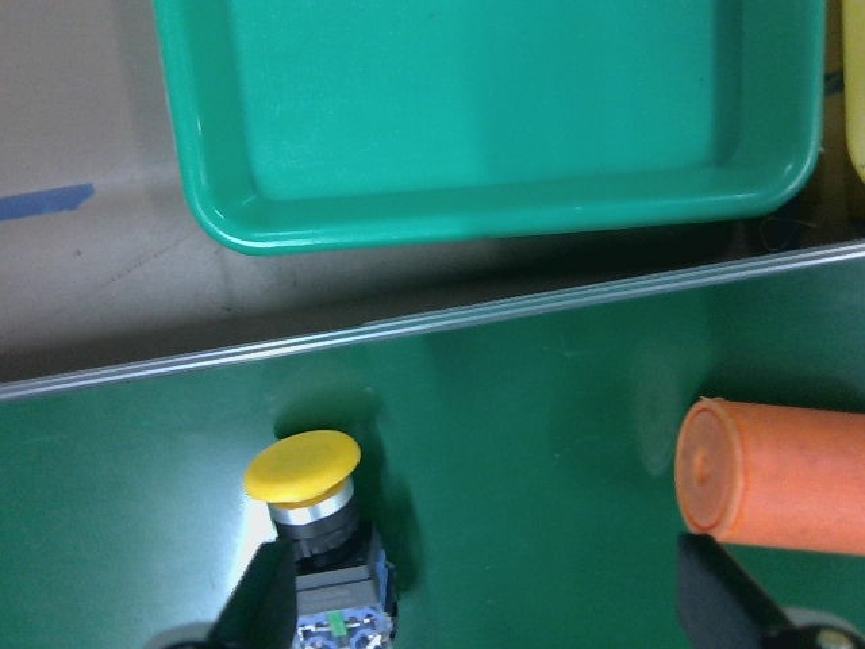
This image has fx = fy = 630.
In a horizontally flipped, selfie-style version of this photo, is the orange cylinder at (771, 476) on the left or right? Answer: left
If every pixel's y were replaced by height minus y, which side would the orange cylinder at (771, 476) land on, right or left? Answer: right
